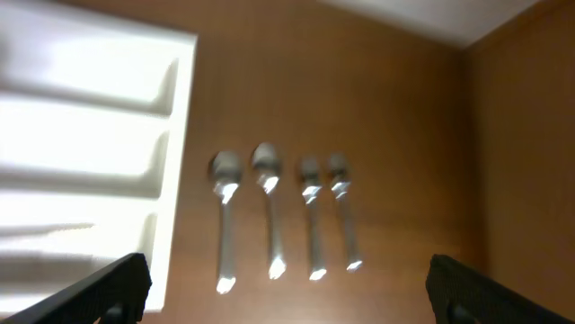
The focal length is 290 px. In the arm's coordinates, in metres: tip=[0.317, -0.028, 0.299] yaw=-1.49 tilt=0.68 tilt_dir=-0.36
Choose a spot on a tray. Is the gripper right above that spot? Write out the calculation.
Tray: at (91, 153)
Where the gripper would land: (208, 226)
Gap right in the image ~ -0.145 m
Gap up in the image ~ 0.088 m
Image right, in the arm's axes = (cos(yaw), sin(yaw)) = (cos(-1.49), sin(-1.49)) = (0.081, -0.997)
Image up, in the arm's axes = (-sin(yaw), cos(yaw)) = (0.997, 0.081)
Move = gap right * image right + gap up * image up = -0.145 * (0.081, -0.997) + 0.088 * (0.997, 0.081) = (0.076, 0.152) m
Goal = tip + move = (0.317, -0.028) + (0.076, 0.152) = (0.393, 0.124) m
Length of the move = sqrt(0.076**2 + 0.152**2) = 0.170 m
Lined up (within 0.02 m)? 0.170 >= 0.02, so no
